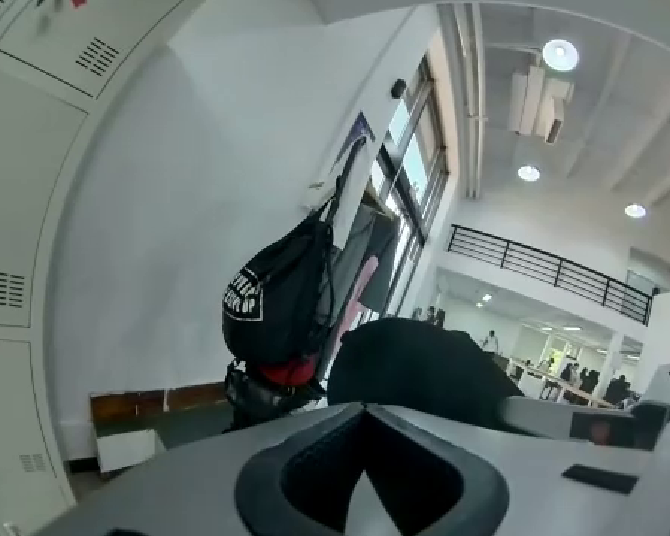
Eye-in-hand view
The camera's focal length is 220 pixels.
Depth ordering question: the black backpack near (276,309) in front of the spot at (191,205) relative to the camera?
yes
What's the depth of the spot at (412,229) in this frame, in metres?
around 4.112 m
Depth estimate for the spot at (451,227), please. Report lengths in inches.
around 231.6 in
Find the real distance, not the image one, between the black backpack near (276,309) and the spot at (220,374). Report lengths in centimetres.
around 95.9 cm
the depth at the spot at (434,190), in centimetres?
around 489.1 cm
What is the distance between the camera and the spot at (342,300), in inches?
around 38.0 in
